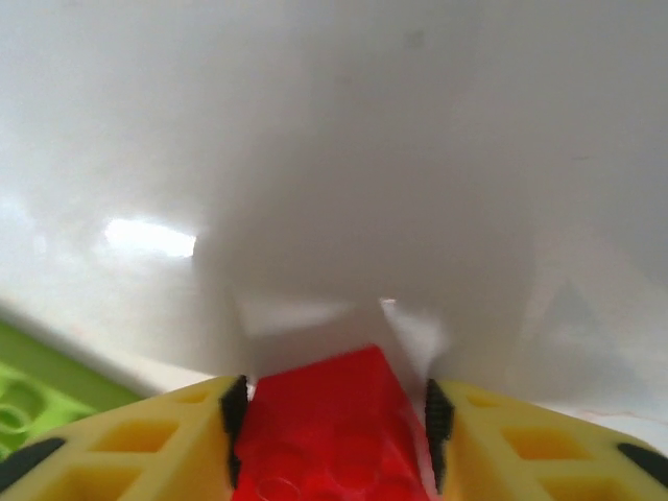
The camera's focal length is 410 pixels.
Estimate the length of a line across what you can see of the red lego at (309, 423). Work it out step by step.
Actual span ≈ 3.9 cm
Edges: (243, 423), (420, 423)
Span in the image = 420 − 243 = 177 px
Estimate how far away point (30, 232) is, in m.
0.084
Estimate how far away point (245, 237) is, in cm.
8.0
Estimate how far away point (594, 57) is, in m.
0.060
